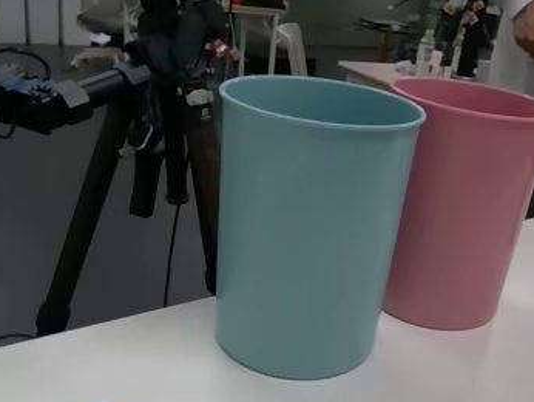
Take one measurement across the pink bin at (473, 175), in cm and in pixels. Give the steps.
Physical size ~ 23.9 cm
Edge pixels: (466, 328), (476, 85)
Apparent size = sqrt((476 - 466)**2 + (328 - 85)**2) = 243 px
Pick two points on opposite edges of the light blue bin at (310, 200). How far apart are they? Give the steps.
Physical size ~ 13.2 cm
Edge pixels: (220, 226), (397, 230)
Apparent size = sqrt((397 - 220)**2 + (230 - 226)**2) = 177 px
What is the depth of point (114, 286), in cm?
191.1
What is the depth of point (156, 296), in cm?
192.0
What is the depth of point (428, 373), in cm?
51.6
